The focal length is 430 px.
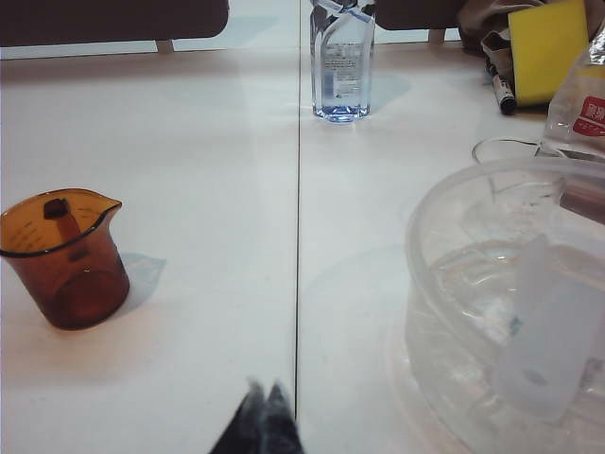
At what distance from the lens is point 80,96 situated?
0.522 metres

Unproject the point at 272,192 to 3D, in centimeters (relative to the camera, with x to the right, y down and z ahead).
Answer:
(-2.9, -2.7, 35.2)

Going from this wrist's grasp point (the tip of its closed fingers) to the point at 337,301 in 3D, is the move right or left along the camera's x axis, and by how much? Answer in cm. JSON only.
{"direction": "right", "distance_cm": 2.6}

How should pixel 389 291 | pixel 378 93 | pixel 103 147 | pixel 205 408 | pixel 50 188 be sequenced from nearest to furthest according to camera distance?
pixel 205 408 < pixel 389 291 < pixel 50 188 < pixel 103 147 < pixel 378 93

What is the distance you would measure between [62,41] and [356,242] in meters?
0.571

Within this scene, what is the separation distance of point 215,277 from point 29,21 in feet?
1.829

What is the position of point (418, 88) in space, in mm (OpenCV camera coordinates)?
(130, -162, 510)

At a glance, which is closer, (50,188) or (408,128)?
(50,188)

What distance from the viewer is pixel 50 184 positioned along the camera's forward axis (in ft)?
1.216

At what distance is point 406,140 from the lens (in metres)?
0.413

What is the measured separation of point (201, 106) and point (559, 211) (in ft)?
1.239

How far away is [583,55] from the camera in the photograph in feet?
1.138

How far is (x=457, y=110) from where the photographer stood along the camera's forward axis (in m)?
0.460

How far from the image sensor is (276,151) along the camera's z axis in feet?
1.325

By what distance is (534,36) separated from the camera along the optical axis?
437 mm

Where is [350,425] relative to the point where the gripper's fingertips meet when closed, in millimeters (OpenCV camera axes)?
(29, 55, 104)

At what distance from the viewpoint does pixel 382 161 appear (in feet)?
1.260

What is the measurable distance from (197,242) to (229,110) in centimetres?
22.5

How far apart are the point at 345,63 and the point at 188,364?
305 millimetres

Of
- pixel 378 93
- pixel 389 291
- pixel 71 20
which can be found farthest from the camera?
pixel 71 20

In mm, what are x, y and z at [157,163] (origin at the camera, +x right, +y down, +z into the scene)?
(-137, -57, 394)

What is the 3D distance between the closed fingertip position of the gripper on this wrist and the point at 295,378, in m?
0.131

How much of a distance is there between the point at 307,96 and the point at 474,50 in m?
0.269

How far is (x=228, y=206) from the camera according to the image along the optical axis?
33.8 cm

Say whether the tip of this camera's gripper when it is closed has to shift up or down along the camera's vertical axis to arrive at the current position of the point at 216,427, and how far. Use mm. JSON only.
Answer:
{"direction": "down", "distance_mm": 57}

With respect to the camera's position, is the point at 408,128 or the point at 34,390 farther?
the point at 408,128

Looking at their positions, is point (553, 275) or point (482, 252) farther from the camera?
point (482, 252)
